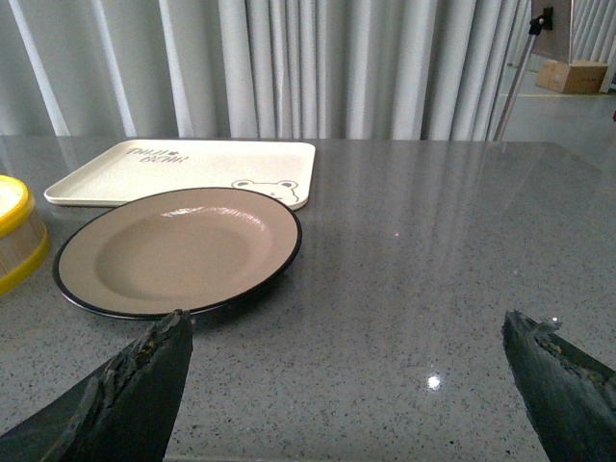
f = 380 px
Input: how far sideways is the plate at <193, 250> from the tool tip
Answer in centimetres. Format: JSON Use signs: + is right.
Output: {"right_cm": -12.7}
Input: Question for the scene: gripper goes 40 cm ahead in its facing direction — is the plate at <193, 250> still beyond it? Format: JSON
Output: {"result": false}
